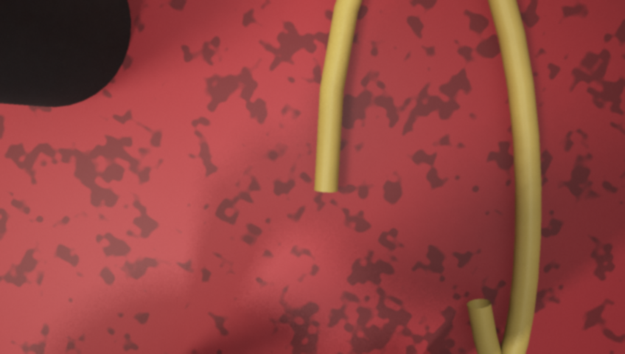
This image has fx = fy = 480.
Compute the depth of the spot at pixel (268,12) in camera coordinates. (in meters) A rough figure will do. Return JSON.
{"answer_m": 0.13}
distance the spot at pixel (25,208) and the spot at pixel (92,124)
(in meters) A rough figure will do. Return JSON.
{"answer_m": 0.03}
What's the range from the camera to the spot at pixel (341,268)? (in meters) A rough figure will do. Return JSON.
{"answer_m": 0.14}
